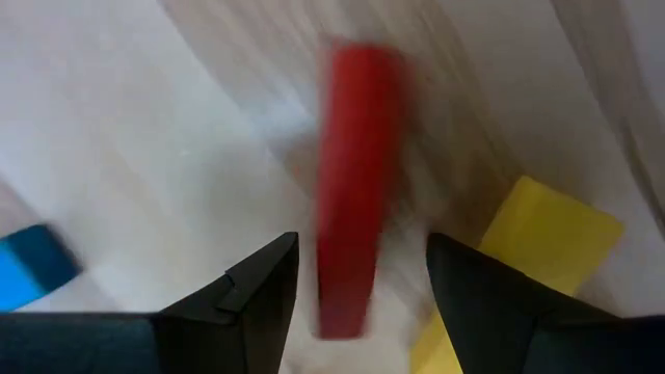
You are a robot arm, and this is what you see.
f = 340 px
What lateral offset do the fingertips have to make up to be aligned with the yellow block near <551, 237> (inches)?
1.8 inches to the right.
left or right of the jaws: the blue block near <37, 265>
Left.
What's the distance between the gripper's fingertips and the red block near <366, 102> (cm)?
4.8 centimetres.
